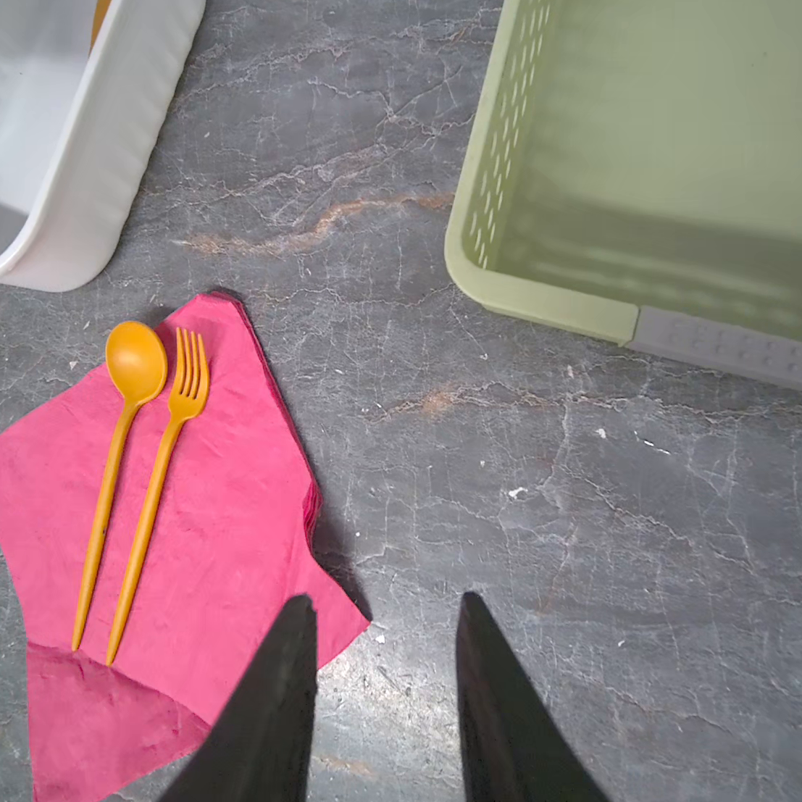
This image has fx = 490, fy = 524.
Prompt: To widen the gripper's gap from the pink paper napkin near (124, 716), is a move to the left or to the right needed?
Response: right

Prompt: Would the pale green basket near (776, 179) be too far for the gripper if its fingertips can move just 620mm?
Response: no

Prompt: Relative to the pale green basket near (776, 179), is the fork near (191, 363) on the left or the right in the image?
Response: left

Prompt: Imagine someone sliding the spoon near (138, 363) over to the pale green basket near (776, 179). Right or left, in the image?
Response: right

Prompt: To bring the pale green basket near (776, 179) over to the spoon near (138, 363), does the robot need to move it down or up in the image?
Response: down

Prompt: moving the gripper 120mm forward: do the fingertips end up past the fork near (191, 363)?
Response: no

